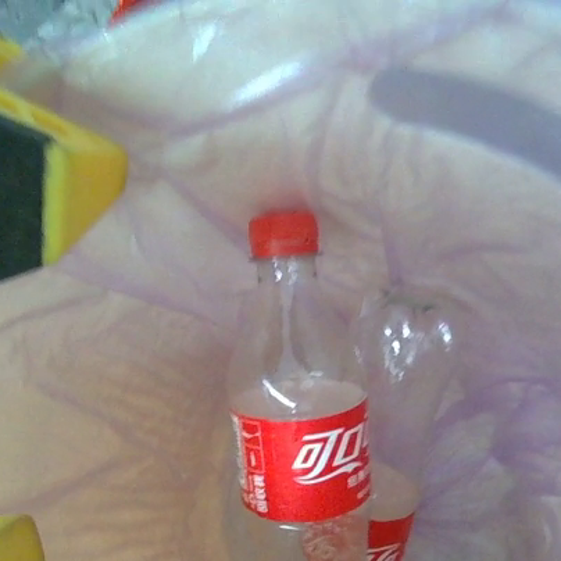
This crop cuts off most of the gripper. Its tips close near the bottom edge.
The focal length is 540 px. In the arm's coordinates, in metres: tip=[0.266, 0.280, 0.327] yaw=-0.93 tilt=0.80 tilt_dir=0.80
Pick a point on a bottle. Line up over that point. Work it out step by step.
Bottle: pixel (297, 402)
Going straight down, the gripper lands at: (376, 530)
Gap right in the image ~ -0.025 m
Gap up in the image ~ 0.054 m
Image right, in the arm's axes = (cos(yaw), sin(yaw)) = (cos(-0.93), sin(-0.93)) = (0.598, -0.802)
Image up, in the arm's axes = (-sin(yaw), cos(yaw)) = (0.802, 0.598)
Move = gap right * image right + gap up * image up = -0.025 * (0.598, -0.802) + 0.054 * (0.802, 0.598) = (0.028, 0.052) m
Target = tip + move = (0.266, 0.280) + (0.028, 0.052) = (0.294, 0.332) m
Length of the move = sqrt(0.028**2 + 0.052**2) = 0.059 m
Lined up to begin with (within 0.02 m)? 0.059 >= 0.02, so no
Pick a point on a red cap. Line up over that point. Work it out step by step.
Red cap: pixel (279, 232)
Going straight down, the gripper lands at: (376, 530)
Gap right in the image ~ -0.026 m
Gap up in the image ~ 0.116 m
Image right, in the arm's axes = (cos(yaw), sin(yaw)) = (cos(-0.93), sin(-0.93)) = (0.598, -0.802)
Image up, in the arm's axes = (-sin(yaw), cos(yaw)) = (0.802, 0.598)
Move = gap right * image right + gap up * image up = -0.026 * (0.598, -0.802) + 0.116 * (0.802, 0.598) = (0.077, 0.090) m
Target = tip + move = (0.266, 0.280) + (0.077, 0.090) = (0.343, 0.370) m
Length of the move = sqrt(0.077**2 + 0.090**2) = 0.118 m
Lined up to begin with (within 0.02 m)? 0.118 >= 0.02, so no
